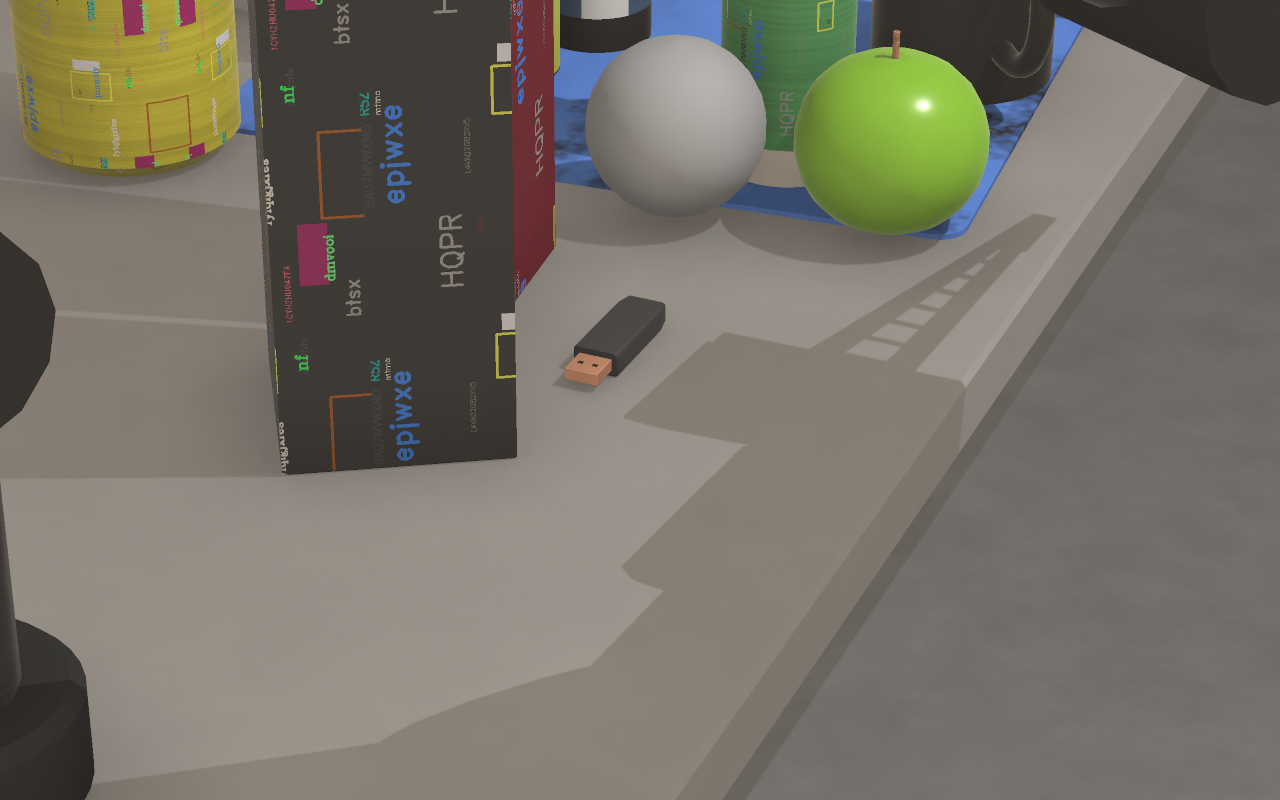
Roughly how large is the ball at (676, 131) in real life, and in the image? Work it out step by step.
Physical size: about 6.5 cm
Edge pixels: (676, 35), (676, 216)
Size in pixels = 216 - 35 = 181 px
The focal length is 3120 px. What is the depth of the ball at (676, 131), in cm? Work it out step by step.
Depth = focal length * physical size / size in pixels = 3120 * 6.5 / 181 = 112.0 cm
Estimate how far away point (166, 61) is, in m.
1.16
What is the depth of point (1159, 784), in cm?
209.7
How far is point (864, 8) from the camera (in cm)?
133.7
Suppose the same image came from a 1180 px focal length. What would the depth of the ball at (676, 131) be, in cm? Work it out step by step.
Depth = focal length * physical size / size in pixels = 1180 * 6.5 / 181 = 42.4 cm
